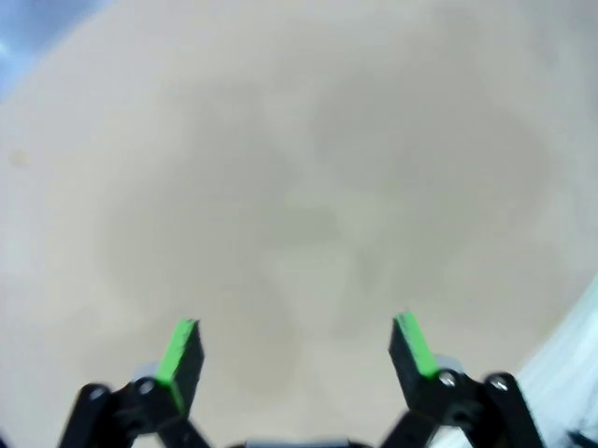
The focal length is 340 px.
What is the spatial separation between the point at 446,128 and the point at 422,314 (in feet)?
0.579

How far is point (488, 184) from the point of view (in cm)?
29.6

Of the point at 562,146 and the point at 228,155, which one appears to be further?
the point at 562,146

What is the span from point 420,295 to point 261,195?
0.547 feet

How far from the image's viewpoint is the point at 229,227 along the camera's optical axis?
0.276 m

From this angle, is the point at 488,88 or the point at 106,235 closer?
the point at 106,235

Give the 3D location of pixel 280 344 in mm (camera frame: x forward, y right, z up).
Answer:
(278, -15, -99)

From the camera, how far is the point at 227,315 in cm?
27.5

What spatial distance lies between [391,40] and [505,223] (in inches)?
8.48

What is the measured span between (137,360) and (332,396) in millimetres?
179

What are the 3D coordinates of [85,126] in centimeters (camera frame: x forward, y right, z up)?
(26.7, -20.2, 9.8)

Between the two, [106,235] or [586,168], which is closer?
[106,235]

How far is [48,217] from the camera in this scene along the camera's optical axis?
0.261 meters

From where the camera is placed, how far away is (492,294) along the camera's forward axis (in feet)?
0.969

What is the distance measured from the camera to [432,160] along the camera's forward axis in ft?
0.957

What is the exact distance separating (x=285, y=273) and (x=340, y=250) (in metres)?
0.050

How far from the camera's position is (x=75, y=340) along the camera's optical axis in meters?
0.260

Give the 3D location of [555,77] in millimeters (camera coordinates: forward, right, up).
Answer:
(310, 327, 194)

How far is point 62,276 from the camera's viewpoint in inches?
10.28

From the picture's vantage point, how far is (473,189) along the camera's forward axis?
295 mm

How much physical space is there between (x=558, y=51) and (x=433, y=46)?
0.718ft
